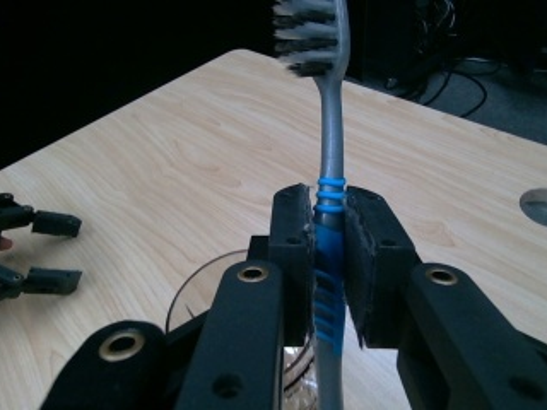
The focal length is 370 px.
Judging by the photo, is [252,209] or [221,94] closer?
[252,209]

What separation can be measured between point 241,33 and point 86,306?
0.741 m

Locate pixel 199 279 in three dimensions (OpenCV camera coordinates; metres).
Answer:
(-0.040, 0.041, 0.206)

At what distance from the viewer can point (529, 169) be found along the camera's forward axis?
349mm

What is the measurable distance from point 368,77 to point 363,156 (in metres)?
1.417

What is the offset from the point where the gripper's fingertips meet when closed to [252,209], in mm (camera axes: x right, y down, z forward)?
(-36, -4, 265)

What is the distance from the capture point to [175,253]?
353mm

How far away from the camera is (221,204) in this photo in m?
0.390

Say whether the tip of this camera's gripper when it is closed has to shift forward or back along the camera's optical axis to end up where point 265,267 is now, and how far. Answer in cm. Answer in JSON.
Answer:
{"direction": "back", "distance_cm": 3.5}

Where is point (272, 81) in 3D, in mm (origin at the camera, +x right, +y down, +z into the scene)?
(0, -186, 558)

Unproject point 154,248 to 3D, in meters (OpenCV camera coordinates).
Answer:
(-0.113, 0.042, 0.363)

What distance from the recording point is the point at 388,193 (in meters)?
0.359

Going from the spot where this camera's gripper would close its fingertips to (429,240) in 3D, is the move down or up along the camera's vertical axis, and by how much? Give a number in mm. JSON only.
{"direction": "down", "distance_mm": 22}

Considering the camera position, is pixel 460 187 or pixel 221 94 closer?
pixel 460 187

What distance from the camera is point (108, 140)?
51.5cm

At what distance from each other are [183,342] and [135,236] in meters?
0.333

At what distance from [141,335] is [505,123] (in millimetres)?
1674

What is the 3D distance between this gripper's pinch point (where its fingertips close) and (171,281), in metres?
0.250

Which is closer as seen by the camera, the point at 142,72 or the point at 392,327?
the point at 392,327

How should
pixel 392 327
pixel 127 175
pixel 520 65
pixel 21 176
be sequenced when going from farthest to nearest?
pixel 520 65 → pixel 21 176 → pixel 127 175 → pixel 392 327

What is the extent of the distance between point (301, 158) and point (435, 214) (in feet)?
0.519

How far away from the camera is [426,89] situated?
164.2cm

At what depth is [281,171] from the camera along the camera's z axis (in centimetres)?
41.0

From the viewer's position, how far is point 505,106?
58.27 inches

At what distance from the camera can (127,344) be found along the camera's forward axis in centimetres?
6.3

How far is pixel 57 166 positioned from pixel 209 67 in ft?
0.934

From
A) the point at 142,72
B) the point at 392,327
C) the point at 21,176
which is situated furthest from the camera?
the point at 142,72
